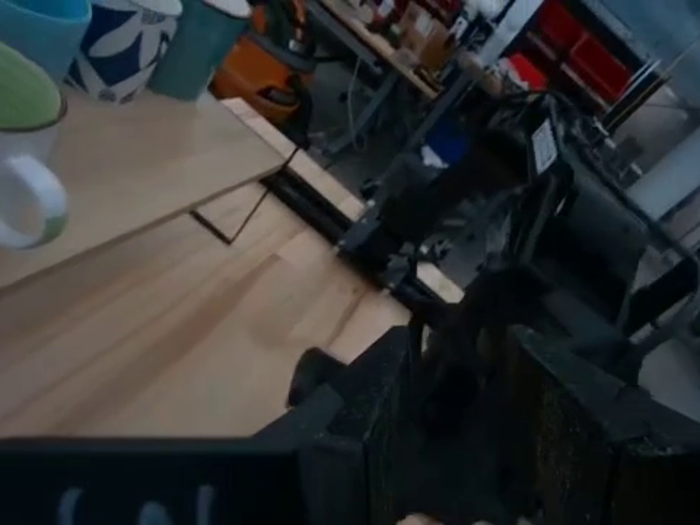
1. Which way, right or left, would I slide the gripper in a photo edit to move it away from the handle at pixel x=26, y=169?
right
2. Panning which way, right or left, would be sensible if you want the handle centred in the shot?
left
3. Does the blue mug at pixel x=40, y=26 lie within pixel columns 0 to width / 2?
yes
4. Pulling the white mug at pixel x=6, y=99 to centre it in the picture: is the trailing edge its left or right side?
left
